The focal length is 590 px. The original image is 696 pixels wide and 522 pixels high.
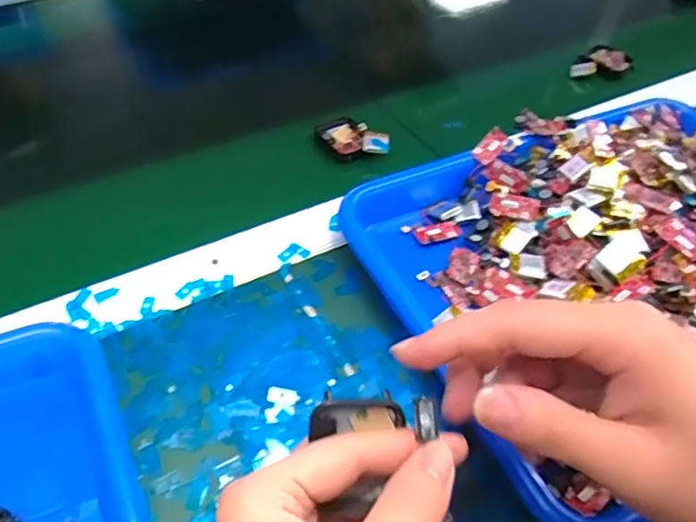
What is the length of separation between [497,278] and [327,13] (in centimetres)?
112.0

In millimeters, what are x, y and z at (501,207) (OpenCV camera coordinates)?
(104, -37, 412)

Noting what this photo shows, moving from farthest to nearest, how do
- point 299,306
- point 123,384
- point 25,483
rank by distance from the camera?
1. point 299,306
2. point 123,384
3. point 25,483

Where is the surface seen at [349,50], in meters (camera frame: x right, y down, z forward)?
(0.003, -0.496, 1.401)

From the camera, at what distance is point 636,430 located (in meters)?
0.209

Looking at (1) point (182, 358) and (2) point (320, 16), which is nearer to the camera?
(1) point (182, 358)

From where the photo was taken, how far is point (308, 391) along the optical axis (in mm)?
339

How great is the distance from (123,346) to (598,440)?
25.6cm

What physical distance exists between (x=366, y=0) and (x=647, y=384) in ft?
4.126

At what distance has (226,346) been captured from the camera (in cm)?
35.0

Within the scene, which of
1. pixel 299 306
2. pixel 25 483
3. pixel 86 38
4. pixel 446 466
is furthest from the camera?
pixel 86 38

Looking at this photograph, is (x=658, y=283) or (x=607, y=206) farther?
(x=607, y=206)

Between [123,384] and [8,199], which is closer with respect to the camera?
[123,384]

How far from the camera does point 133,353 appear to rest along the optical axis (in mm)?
341

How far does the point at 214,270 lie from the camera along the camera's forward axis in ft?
1.262

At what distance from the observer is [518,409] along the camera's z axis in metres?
0.217

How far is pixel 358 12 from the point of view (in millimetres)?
1326

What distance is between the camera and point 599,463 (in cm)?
20.9

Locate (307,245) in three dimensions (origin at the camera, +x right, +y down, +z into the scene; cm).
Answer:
(-2.8, -1.1, 40.9)

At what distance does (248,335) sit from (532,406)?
7.45 inches

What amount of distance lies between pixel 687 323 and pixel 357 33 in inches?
46.22

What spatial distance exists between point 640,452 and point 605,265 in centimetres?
18.1

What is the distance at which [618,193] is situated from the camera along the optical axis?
391mm
